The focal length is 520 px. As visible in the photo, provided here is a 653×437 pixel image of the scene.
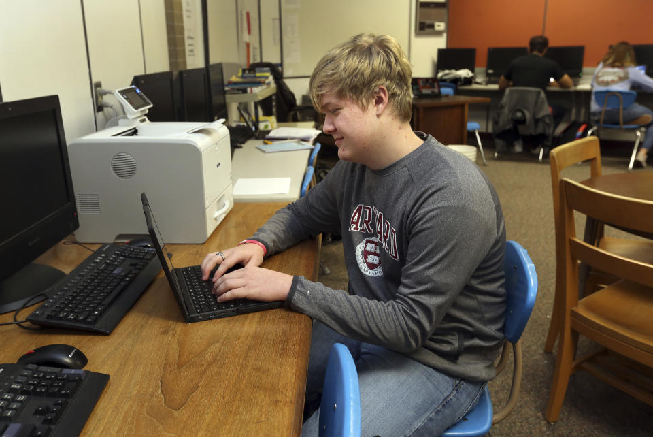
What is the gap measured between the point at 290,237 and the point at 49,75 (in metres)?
0.97

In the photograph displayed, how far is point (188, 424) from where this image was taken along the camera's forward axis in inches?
30.0

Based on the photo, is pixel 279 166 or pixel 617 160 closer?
pixel 279 166

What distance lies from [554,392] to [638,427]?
0.30m

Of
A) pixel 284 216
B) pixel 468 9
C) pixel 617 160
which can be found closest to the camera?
pixel 284 216

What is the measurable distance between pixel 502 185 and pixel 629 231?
346 centimetres

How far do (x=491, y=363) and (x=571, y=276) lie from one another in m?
0.70

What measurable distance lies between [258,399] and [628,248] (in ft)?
6.26

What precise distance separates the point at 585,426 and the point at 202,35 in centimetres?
308

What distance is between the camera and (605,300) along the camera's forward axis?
69.5 inches

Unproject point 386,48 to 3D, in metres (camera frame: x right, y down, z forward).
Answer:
(0.13, -0.38, 1.17)

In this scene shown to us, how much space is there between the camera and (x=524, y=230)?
3.76 metres

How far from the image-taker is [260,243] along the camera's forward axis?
1.36m

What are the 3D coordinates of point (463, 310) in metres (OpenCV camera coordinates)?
(0.31, 0.21, 1.17)

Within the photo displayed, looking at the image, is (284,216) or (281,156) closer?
(284,216)

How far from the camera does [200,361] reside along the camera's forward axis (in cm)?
93

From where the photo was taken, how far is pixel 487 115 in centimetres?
712

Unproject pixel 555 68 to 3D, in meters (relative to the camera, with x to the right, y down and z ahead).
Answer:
(2.62, -1.72, 5.98)

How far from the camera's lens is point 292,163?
2543mm

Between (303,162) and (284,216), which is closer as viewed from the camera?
(284,216)

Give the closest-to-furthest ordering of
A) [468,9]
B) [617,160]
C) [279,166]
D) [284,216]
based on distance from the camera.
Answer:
[284,216], [279,166], [617,160], [468,9]

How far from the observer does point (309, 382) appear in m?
1.30

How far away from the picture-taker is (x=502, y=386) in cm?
203
